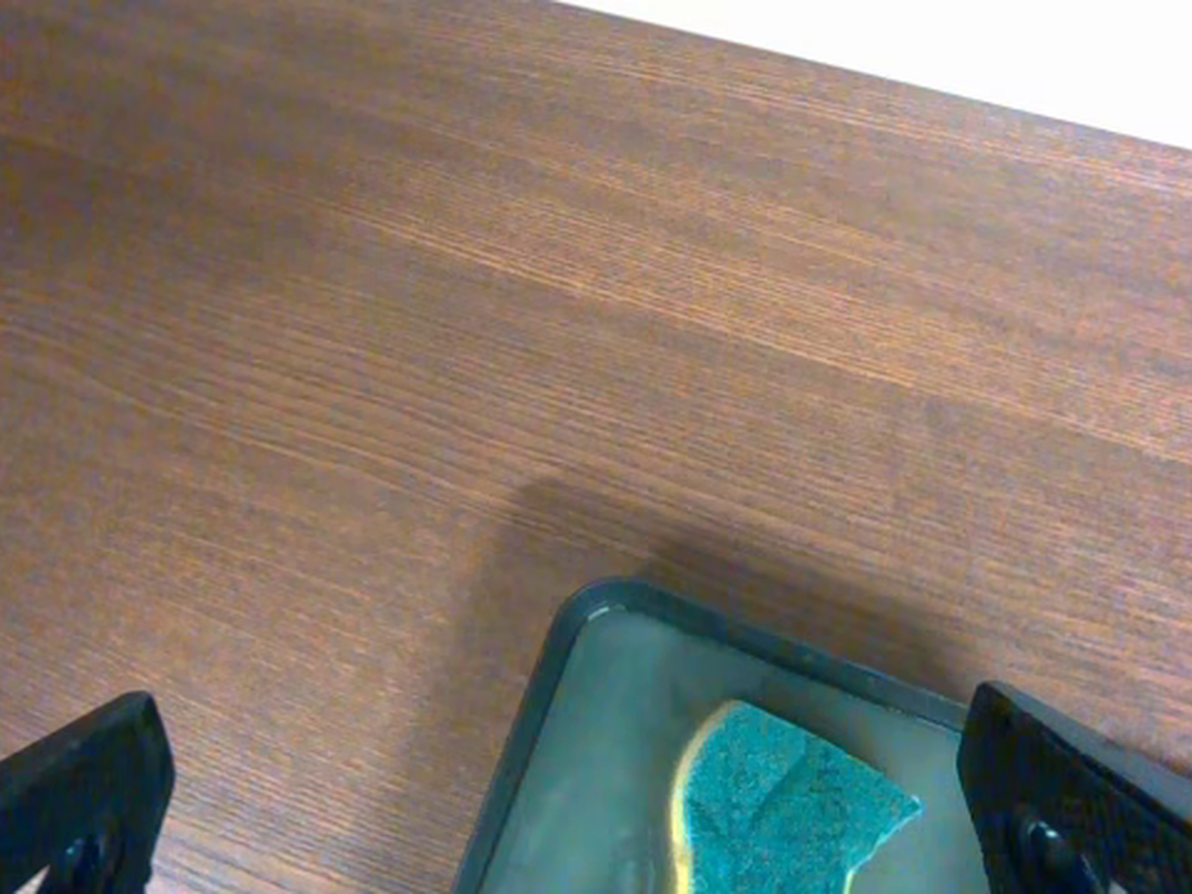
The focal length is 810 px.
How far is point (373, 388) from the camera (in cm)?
34.0
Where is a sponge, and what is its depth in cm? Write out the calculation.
Pixel: (785, 810)
Endpoints: (671, 798), (915, 798)
Apparent span = 915 − 671 = 244 px
Actual span ≈ 8.0 cm
Depth = focal length × actual span / apparent span = 810 × 8.0 / 244 = 26.6 cm
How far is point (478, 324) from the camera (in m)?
0.346
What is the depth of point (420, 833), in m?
0.291
